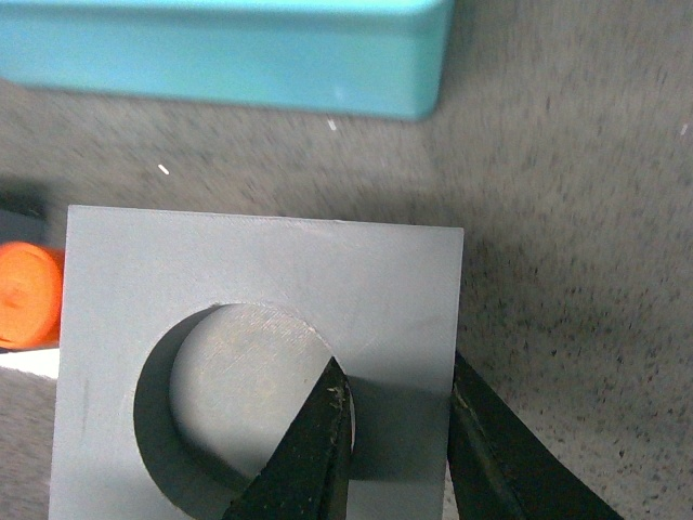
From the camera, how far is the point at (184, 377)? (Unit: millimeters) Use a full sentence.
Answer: The range from the camera to the point at (184, 377) is 104 mm.
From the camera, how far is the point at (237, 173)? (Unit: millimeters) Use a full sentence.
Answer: The range from the camera to the point at (237, 173) is 259 mm.
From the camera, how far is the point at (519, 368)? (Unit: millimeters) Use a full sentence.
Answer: The range from the camera to the point at (519, 368) is 211 mm.
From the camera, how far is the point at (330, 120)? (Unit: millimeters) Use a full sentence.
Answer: The range from the camera to the point at (330, 120) is 250 mm.
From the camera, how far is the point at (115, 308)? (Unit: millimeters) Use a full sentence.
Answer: The range from the camera to the point at (115, 308) is 94 mm.
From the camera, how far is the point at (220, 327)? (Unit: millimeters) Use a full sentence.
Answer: The range from the camera to the point at (220, 327) is 102 mm.
